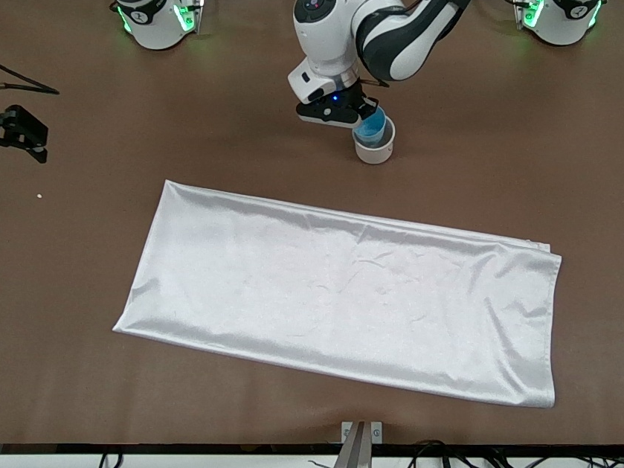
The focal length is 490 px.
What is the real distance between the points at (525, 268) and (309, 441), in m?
0.56
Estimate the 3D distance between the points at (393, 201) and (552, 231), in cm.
35.7
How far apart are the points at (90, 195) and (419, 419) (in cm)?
88.1
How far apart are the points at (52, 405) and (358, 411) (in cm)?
61.7
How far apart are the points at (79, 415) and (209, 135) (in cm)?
65.5
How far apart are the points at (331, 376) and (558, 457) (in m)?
0.47
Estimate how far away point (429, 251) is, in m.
1.07
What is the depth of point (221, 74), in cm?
124.3
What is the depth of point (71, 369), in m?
1.01
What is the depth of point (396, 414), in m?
0.96
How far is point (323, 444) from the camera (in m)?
0.94
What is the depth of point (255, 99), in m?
1.22
